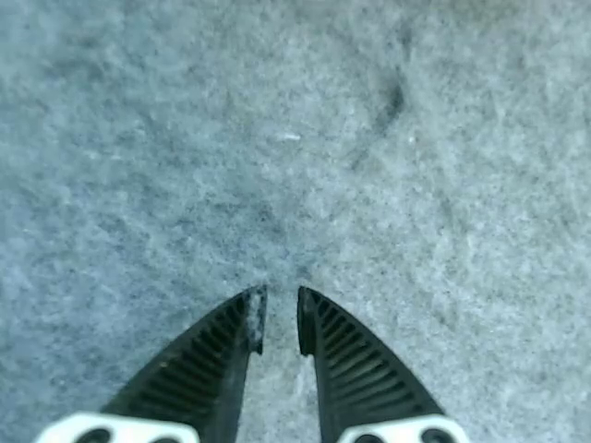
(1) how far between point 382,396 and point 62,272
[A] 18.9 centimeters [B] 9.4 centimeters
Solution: [B]
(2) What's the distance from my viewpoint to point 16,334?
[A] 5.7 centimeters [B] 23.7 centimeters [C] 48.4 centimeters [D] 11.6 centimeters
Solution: [D]
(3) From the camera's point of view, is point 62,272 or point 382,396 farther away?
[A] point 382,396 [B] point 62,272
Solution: [B]
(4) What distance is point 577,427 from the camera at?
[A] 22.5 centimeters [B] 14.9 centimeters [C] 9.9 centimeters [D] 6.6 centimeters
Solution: [B]
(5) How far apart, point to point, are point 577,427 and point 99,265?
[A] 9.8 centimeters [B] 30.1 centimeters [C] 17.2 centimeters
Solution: [C]
